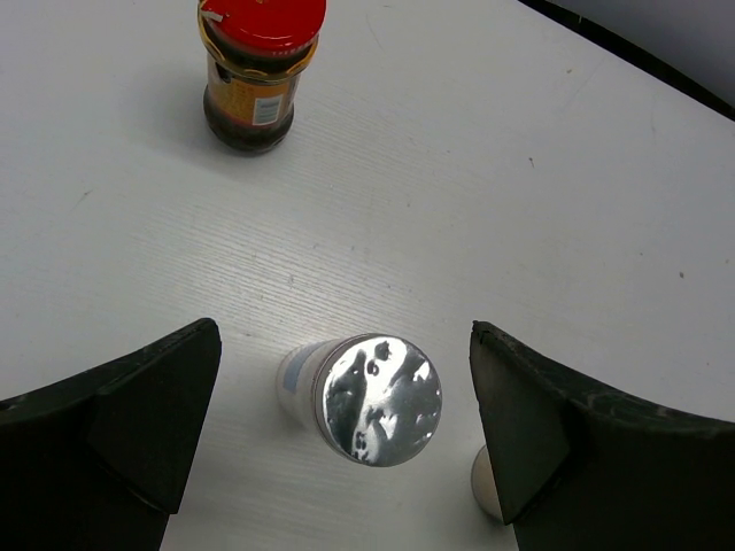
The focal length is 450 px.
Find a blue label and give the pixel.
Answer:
[301, 374]

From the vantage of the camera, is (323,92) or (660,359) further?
(660,359)

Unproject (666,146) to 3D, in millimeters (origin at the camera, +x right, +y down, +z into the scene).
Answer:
(338, -147, 490)

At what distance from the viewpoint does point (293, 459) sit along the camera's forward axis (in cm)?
32.3

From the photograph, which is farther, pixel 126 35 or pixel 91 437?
pixel 126 35

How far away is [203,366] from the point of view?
0.135 metres

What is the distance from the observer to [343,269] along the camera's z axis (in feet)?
1.174

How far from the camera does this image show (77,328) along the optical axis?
0.972 ft

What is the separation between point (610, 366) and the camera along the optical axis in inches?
16.52

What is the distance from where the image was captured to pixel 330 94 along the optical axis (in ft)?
1.242

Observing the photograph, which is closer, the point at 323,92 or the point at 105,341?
the point at 105,341

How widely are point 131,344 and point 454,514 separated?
0.896 feet

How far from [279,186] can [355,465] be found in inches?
8.68

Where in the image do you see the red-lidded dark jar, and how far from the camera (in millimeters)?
(261, 63), 241 millimeters

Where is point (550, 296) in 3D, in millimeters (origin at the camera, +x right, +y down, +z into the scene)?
(176, 16, 412)

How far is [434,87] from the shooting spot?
41.1 cm

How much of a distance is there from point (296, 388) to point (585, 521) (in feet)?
0.593

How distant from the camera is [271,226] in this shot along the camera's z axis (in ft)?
1.135

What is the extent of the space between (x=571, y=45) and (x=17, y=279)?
0.542 m
